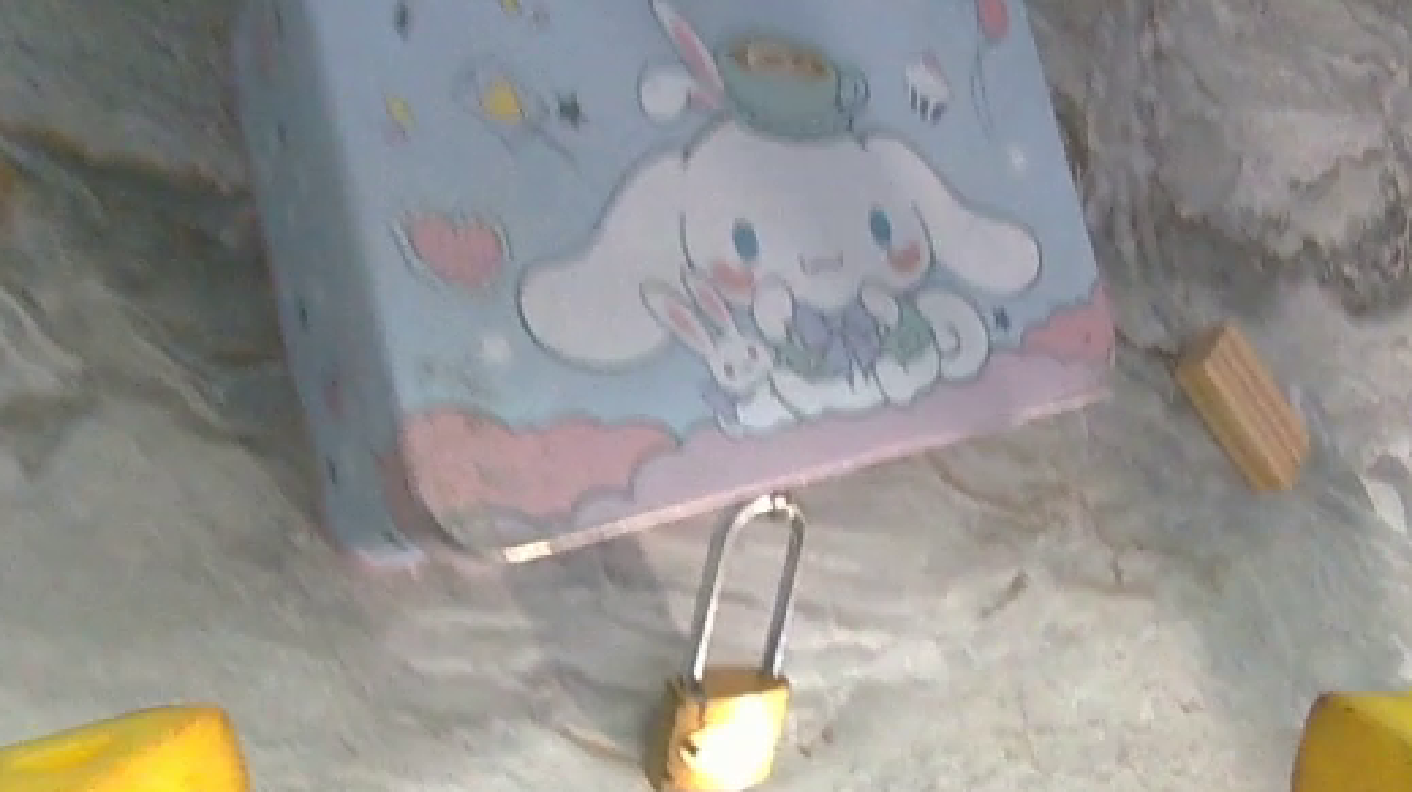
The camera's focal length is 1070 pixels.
Compare the depth of the tan wood block at (1241, 406) and the tin at (681, 170). Which is farther? Format: JSON
=> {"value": "tan wood block"}
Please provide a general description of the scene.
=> A pastel case decorated with a white, long-eared cartoon character rests on a grey, marbled surface. A brass-coloured padlock with a long silver shackle is positioned at its lower edge, and a small piece of wood lies to the right. Yellow gripper fingers are visible in the two lower corners of the image.
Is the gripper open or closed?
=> It is open.
Please estimate the real-world length of the tan wood block at (1241, 406), taking its longest visible dimension. Use cm. Format: JSON
=> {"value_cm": 6.7}
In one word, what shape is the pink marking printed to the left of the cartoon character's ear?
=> Heart
